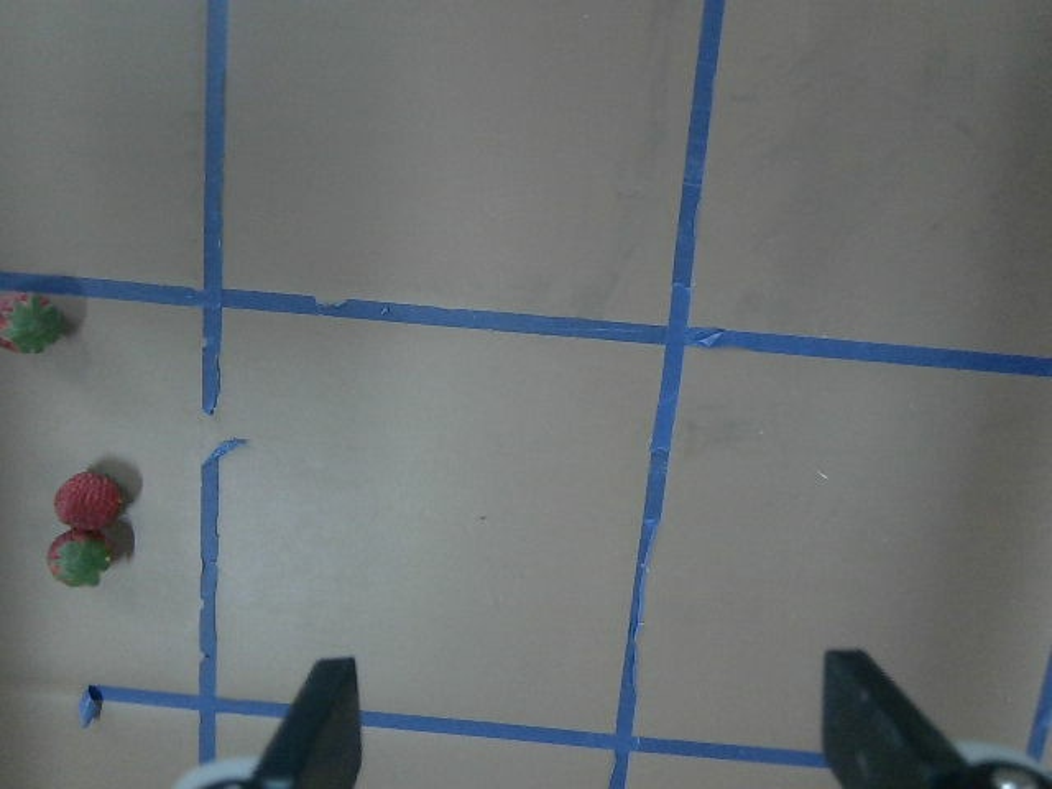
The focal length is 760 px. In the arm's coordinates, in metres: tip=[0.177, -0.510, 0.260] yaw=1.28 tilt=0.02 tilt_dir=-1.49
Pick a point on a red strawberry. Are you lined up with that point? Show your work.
Red strawberry: at (89, 500)
Going straight down, the gripper lands at: (564, 451)
Gap right in the picture ≈ -0.252 m
Gap up in the picture ≈ -0.017 m
Picture right, in the arm's axes = (cos(yaw), sin(yaw)) = (cos(1.28), sin(1.28)) = (0.287, 0.958)
Picture up, in the arm's axes = (-sin(yaw), cos(yaw)) = (-0.958, 0.287)
Move = gap right × picture right + gap up × picture up = -0.252 × (0.287, 0.958) + (-0.017) × (-0.958, 0.287) = (-0.056, -0.246) m
New position = tip + move = (0.177, -0.510) + (-0.056, -0.246) = (0.121, -0.756) m
Length of the move = √((-0.056)² + (-0.246)²) = 0.252 m
Lined up (within 0.02 m)? 0.252 ≥ 0.02, so no
